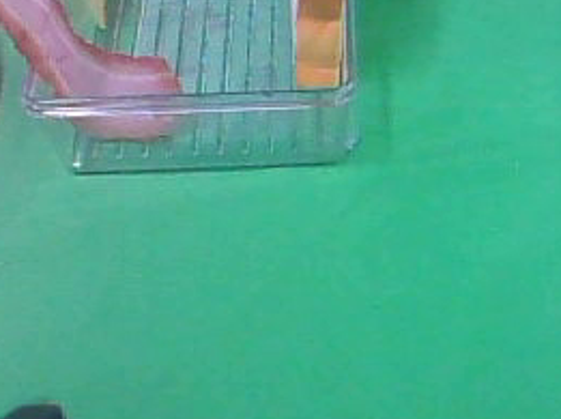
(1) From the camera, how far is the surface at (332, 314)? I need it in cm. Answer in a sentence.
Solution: The surface at (332, 314) lies at roughly 41.1 cm from the camera.
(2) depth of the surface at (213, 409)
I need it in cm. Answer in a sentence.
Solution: The estimated depth of the surface at (213, 409) from the camera is 39.1 cm.
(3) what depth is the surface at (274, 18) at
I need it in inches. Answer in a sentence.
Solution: The camera sees the surface at (274, 18) at a depth of 20.4 in.
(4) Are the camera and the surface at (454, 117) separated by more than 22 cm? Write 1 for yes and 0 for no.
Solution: 1
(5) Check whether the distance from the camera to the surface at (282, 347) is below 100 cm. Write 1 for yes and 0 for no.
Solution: 1
